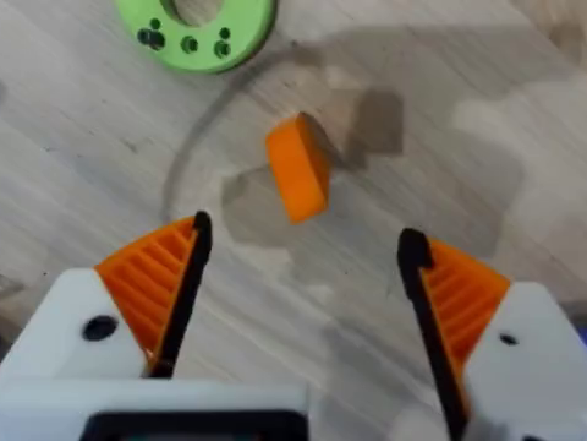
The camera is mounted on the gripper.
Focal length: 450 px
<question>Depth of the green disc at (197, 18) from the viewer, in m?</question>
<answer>Close to 0.268 meters.</answer>
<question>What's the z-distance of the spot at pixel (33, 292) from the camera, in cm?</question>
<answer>34.5 centimeters, roughly.</answer>
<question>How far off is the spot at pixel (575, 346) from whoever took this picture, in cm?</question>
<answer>12.3 centimeters from the camera.</answer>
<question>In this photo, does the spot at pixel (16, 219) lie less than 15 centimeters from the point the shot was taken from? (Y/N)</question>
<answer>N</answer>
